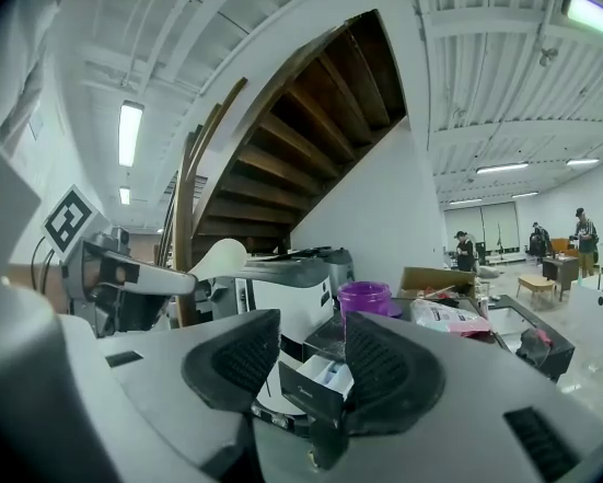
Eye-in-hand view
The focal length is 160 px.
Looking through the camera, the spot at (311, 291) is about 0.79 m away.
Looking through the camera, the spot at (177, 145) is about 1.61 m away.
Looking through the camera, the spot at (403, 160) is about 1.49 m away.
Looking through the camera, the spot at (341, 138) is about 1.42 m away.
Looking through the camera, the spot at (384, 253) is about 1.71 m away.
